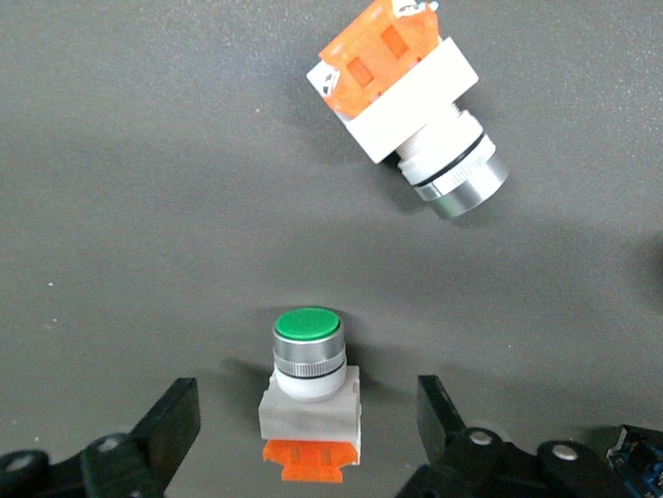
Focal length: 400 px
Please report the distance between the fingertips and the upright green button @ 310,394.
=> 2.2 centimetres
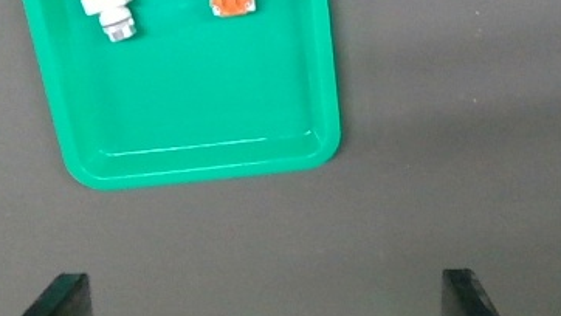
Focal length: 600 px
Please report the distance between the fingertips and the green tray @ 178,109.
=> 43.3 centimetres
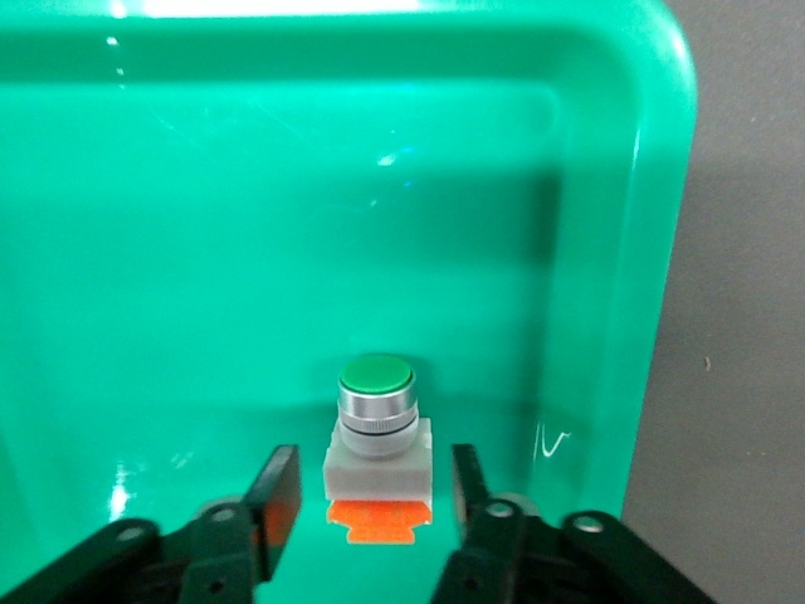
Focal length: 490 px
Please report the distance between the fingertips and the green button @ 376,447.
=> 1.7 centimetres
